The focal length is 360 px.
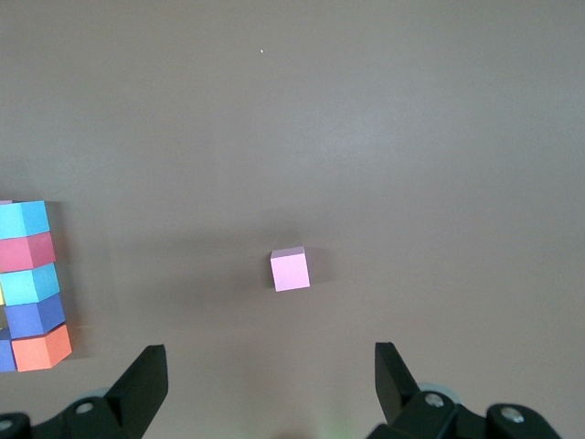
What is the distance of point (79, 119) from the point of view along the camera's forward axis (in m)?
0.643

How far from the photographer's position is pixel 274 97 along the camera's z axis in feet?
2.073

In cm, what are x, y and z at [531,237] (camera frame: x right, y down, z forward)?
(44.3, 3.1, 65.6)

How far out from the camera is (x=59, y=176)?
2.160 feet

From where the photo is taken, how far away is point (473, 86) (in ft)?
2.043

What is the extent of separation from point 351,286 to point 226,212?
275 mm

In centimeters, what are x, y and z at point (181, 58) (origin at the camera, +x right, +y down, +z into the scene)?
(-20.2, -29.0, 62.5)

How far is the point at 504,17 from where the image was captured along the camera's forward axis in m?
0.606

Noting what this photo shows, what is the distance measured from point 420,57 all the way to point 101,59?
56.8 cm

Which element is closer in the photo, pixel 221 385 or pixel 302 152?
pixel 302 152

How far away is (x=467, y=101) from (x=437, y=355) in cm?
48.2

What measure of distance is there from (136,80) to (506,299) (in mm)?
802

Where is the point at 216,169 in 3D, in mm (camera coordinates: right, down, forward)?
(-145, -94, 651)

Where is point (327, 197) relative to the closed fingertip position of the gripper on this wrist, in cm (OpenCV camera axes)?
(7.1, -10.4, 49.1)

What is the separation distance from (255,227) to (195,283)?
0.161 m

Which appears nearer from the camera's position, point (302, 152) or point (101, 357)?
point (302, 152)

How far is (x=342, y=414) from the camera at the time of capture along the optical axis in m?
0.711

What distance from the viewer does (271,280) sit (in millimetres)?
677

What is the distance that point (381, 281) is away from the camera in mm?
673

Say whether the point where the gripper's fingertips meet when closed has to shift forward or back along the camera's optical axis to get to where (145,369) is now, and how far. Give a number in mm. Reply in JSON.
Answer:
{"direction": "back", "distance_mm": 31}

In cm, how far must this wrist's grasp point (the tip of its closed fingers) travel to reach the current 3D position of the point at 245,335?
56.0

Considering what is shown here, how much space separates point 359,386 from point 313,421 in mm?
121

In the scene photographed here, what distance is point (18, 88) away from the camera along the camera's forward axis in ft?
2.092

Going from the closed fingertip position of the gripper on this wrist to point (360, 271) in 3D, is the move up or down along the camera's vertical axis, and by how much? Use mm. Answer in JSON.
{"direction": "down", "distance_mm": 36}
